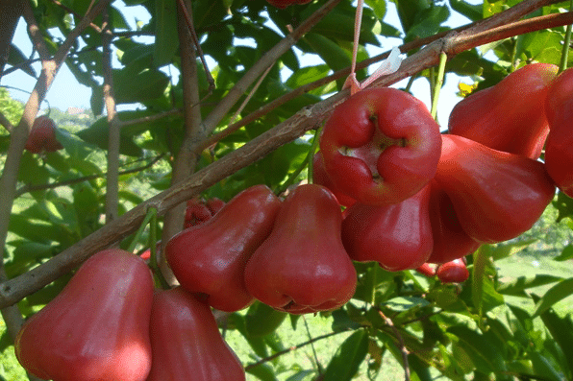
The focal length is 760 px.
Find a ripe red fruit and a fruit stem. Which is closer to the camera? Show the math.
Ripe red fruit: at (93, 326), depth ≈ 31.7 cm
Fruit stem: at (155, 251), depth ≈ 35.4 cm
Comparison: 31.7 < 35.4
Closer to the camera: ripe red fruit
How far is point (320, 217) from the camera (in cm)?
33.3
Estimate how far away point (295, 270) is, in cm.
31.7
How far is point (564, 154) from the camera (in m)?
0.311
